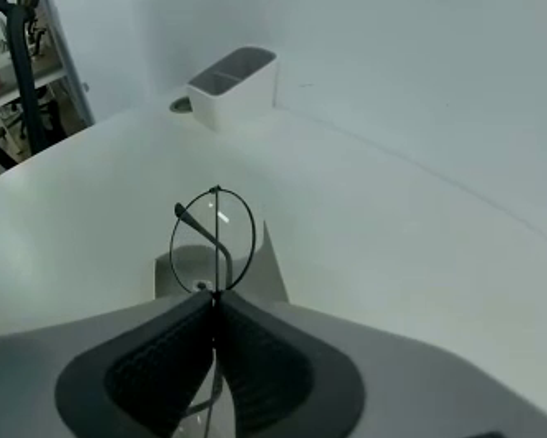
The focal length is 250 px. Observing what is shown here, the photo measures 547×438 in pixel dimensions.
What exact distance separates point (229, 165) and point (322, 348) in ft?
0.790

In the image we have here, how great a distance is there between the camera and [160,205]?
241 millimetres

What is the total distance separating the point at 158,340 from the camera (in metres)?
0.073

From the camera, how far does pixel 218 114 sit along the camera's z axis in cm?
30.0

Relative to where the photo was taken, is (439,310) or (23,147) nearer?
(439,310)

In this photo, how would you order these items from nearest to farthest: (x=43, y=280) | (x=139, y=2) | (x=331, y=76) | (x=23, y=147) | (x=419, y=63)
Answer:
(x=43, y=280), (x=419, y=63), (x=331, y=76), (x=139, y=2), (x=23, y=147)

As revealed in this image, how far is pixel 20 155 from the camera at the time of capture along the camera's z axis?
1.449 meters

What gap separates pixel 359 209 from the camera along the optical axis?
246 mm

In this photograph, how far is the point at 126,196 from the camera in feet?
0.803

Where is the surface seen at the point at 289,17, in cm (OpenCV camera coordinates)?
(3.0, -24.8, 25.3)

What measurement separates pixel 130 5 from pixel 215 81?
17.79 inches

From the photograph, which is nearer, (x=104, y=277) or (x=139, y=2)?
(x=104, y=277)

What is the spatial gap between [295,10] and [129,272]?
1.127ft

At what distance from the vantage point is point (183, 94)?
406 mm

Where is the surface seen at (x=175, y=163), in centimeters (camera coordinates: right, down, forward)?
(-12.0, -6.7, 28.2)

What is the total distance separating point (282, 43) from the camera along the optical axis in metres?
0.287

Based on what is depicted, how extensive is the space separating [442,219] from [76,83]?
88.2 centimetres
